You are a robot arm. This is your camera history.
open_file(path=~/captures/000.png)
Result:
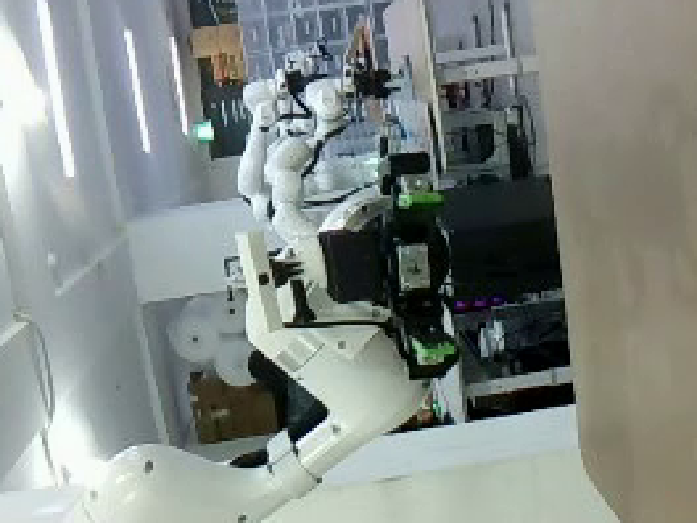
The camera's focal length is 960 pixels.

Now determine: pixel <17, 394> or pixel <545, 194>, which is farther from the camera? pixel <17, 394>
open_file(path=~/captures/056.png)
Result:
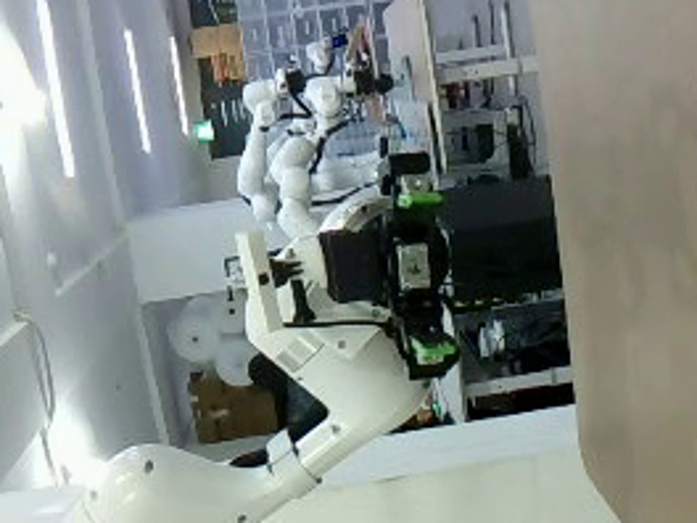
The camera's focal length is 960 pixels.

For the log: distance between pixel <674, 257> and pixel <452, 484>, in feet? 4.3 feet
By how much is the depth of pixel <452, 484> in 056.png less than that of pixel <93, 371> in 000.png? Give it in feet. 10.2 feet
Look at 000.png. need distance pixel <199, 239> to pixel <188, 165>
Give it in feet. 4.3 feet
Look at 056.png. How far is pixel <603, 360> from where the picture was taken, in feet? 2.9 feet
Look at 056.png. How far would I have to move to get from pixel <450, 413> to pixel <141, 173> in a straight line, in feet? 13.0 feet
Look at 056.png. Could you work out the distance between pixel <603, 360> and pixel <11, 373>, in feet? 11.2 feet
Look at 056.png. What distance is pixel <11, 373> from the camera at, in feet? 12.6 feet
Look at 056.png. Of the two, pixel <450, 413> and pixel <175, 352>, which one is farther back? pixel <175, 352>
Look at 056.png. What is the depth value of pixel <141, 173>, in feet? 21.2 feet
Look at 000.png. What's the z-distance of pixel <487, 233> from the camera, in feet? 9.2 feet
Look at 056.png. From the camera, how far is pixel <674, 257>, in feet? 2.2 feet
